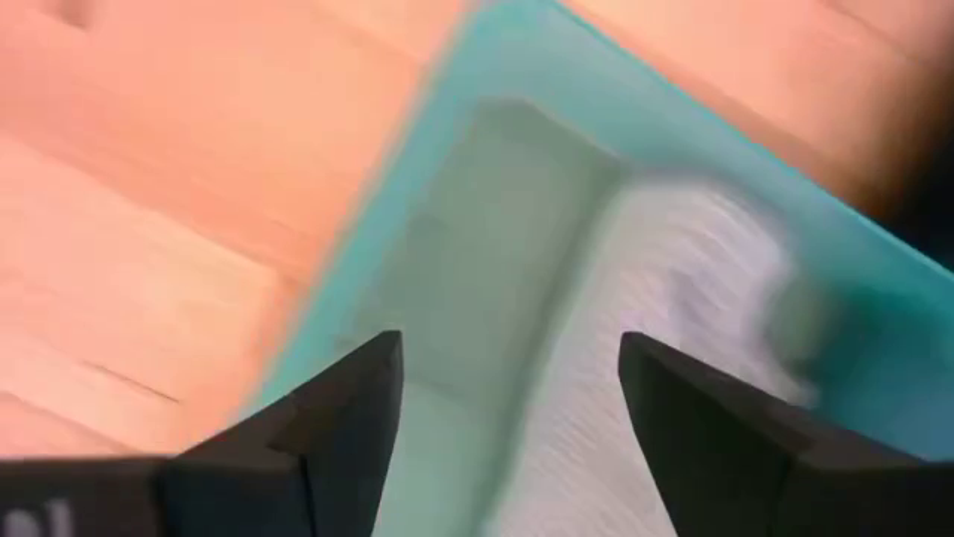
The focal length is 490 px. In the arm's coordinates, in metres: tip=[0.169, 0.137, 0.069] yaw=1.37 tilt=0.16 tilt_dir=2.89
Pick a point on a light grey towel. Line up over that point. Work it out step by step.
Light grey towel: at (656, 312)
Spot straight below the gripper: (502, 276)
Error right in the image ≈ 0.058 m
Error up in the image ≈ -0.012 m
Image right, in the arm's axes = (cos(yaw), sin(yaw)) = (cos(1.37), sin(1.37)) = (0.199, 0.980)
Image up, in the arm's axes = (-sin(yaw), cos(yaw)) = (-0.980, 0.199)
Move = error right · image right + error up · image up = 0.058 · (0.199, 0.980) + (-0.012) · (-0.980, 0.199) = (0.023, 0.054) m
New position = tip + move = (0.169, 0.137) + (0.023, 0.054) = (0.192, 0.191) m
Length of the move = √(0.023² + 0.054²) = 0.059 m
Lined up already (within 0.02 m)? 0.059 ≥ 0.02, so no
